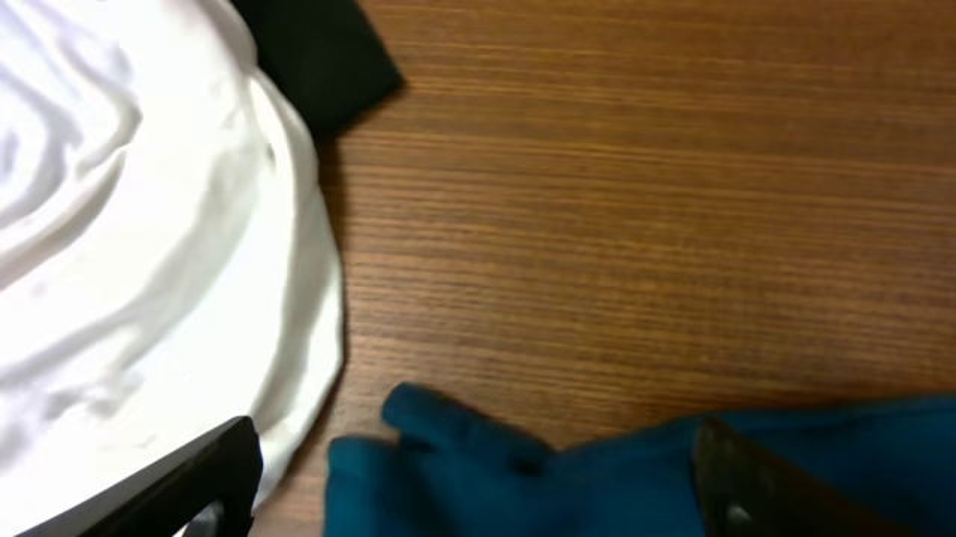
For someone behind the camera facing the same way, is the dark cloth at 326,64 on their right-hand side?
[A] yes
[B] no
B
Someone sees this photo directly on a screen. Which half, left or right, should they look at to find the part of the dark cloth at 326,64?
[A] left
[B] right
A
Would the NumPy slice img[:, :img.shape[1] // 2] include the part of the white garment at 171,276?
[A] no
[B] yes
B
